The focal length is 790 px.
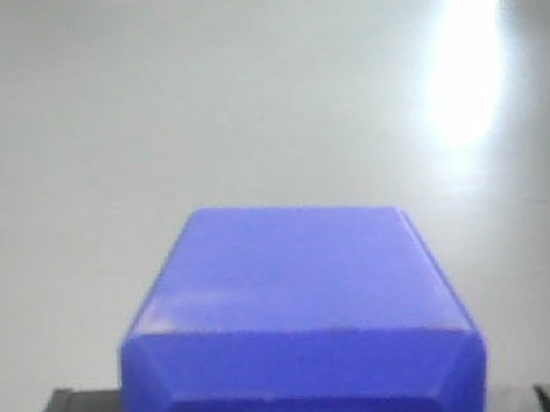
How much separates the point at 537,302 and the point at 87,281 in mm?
901

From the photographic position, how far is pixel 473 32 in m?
2.498

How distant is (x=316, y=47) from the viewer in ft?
8.108

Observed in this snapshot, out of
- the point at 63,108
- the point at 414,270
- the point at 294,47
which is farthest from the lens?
the point at 294,47

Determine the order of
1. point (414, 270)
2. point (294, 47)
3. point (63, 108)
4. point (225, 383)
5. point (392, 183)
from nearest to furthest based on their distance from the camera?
point (225, 383)
point (414, 270)
point (392, 183)
point (63, 108)
point (294, 47)

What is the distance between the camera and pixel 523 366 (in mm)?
1387

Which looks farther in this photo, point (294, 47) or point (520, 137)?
point (294, 47)

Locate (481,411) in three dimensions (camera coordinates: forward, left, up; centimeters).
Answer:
(9.1, -2.4, -2.4)

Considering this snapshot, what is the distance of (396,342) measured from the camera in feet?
0.285

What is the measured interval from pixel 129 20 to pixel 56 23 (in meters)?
0.239

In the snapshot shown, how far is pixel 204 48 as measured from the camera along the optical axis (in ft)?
8.200

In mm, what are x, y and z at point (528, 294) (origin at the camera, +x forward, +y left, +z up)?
(1536, -496, -173)

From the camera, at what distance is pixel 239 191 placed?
6.138 ft

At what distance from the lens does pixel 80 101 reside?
2.265 m

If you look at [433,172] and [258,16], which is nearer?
[433,172]

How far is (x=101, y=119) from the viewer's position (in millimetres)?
2184

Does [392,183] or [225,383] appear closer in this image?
[225,383]

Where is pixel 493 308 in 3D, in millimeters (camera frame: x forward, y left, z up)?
(1508, -419, -197)

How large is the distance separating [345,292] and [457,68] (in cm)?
231.6

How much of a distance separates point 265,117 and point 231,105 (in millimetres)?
122

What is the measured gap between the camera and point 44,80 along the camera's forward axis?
7.822ft

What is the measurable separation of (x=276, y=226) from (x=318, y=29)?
2.521 m

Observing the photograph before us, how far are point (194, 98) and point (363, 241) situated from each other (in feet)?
7.108
